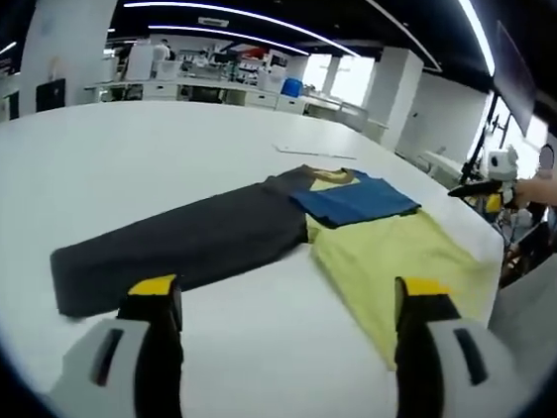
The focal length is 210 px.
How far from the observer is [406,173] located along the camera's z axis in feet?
2.223

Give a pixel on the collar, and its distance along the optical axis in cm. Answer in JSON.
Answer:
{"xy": [328, 173], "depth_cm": 45.2}

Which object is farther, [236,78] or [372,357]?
[236,78]

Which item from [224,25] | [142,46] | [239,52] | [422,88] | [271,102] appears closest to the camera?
[142,46]

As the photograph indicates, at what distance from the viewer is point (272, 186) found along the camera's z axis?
350 mm

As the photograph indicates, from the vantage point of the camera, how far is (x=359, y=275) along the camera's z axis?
0.223 m

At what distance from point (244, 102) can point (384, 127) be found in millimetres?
2736

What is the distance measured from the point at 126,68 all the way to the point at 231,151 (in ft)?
7.195

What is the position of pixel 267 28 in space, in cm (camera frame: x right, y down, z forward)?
(-40.2, -534.1, 448.8)

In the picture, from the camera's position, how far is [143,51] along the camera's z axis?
130.8cm

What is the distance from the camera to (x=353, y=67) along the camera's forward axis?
494.0cm

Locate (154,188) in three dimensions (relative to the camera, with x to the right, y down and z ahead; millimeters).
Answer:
(-186, -27, 272)

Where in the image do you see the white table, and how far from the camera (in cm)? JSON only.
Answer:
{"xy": [158, 148], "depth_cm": 38.4}

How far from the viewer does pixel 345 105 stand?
8.528 feet

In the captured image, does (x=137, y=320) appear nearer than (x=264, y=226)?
Yes

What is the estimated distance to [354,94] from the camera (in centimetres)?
506.1

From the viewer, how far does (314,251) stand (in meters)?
0.246

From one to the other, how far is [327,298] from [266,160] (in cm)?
32.7

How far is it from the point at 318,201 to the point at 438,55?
502.1cm

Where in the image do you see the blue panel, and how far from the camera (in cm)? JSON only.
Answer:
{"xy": [356, 200], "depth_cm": 37.5}
